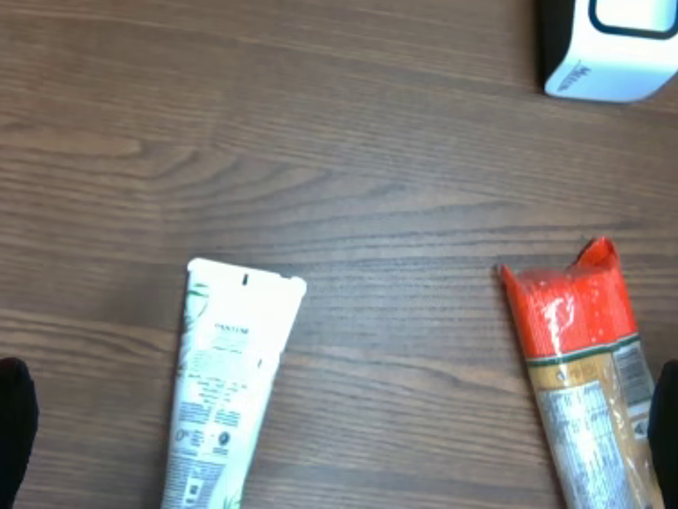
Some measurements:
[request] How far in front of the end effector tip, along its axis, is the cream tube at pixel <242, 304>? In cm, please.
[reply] 22.8cm
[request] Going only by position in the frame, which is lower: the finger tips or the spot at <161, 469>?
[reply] the spot at <161, 469>
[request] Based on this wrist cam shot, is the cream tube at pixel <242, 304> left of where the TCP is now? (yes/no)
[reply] yes
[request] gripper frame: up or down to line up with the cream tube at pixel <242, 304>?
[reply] down
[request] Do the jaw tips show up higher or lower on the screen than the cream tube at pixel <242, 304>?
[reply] lower
